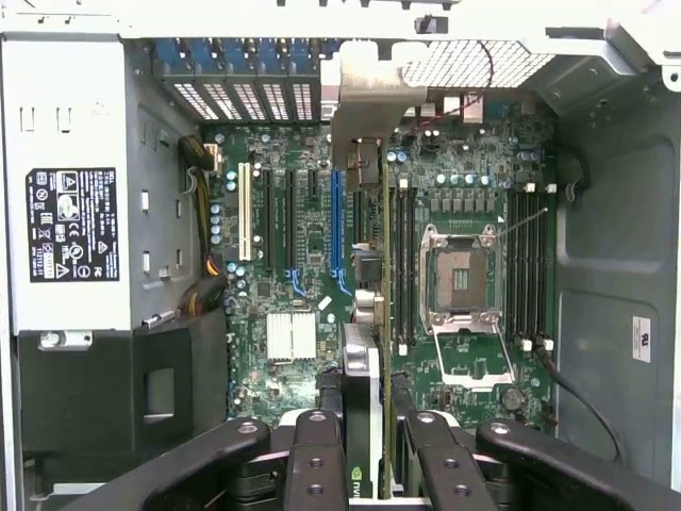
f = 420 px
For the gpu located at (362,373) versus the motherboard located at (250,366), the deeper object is the motherboard.
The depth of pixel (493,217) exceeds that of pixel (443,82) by 5.2 centimeters.
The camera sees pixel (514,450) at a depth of 9.2 centimeters.
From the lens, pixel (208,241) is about 37.4 centimeters away.
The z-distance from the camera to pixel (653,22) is 24.1 centimeters.
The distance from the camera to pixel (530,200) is 38.5 centimeters.
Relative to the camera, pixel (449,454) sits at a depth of 8.7 centimeters.
